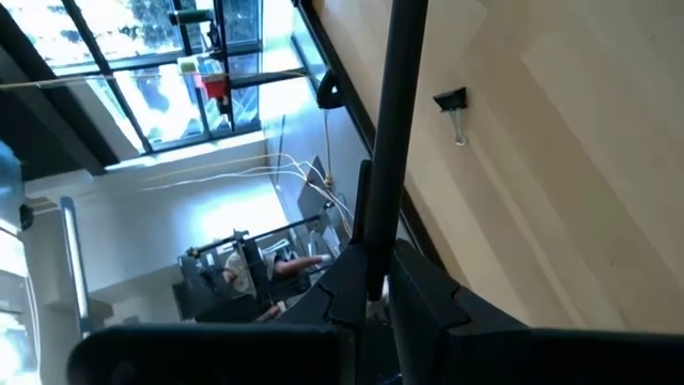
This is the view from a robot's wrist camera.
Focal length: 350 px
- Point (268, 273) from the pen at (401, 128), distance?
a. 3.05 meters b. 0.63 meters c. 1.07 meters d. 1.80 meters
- a
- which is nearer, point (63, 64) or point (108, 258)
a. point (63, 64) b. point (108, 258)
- a
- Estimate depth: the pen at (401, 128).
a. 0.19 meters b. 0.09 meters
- b
